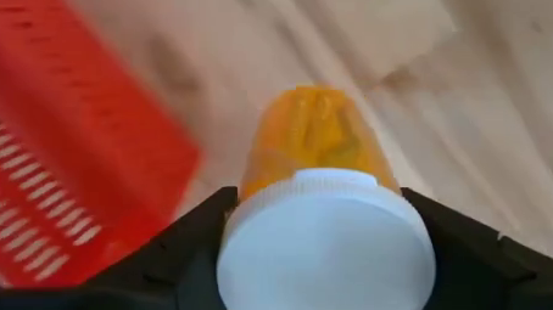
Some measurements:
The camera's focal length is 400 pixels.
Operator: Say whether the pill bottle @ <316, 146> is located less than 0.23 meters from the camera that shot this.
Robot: yes
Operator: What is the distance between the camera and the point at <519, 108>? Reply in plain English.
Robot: 0.145 meters or so.
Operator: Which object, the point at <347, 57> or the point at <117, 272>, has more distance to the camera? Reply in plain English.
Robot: The point at <347, 57> lies farther out.
